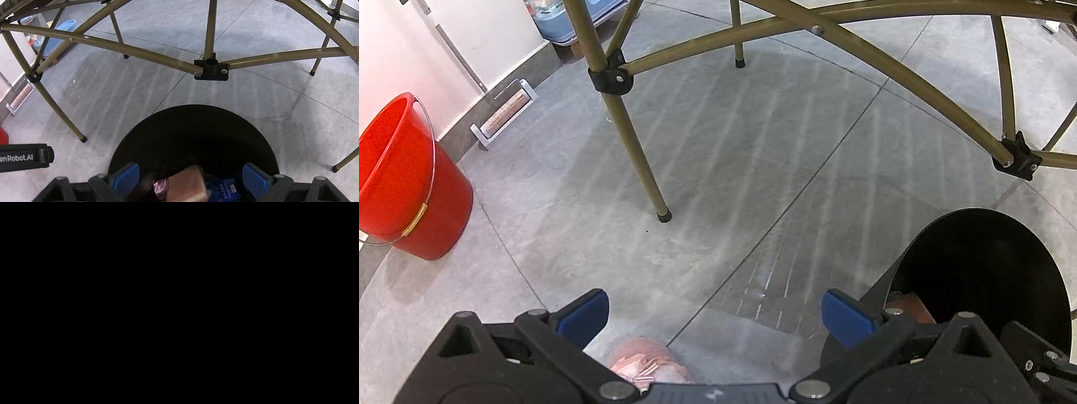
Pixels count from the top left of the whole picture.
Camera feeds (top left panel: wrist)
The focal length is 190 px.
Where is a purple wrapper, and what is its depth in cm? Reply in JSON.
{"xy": [160, 188], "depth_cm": 39.0}
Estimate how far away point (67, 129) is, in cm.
59.8
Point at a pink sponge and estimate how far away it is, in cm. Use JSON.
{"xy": [187, 192], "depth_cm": 32.9}
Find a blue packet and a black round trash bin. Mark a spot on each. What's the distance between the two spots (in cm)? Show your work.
Blue packet: at (222, 193), depth: about 38.0 cm
Black round trash bin: at (191, 131), depth: about 32.0 cm
Offset in the image plane: about 15.3 cm
Depth offset = 38.0 - 32.0 = 6.0 cm
Straight-line distance = sqrt(offset in the image plane^2 + depth offset^2) = sqrt(15.3^2 + 6.0^2) = 16.4 cm
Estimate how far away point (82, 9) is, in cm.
135.4
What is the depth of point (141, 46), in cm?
83.4
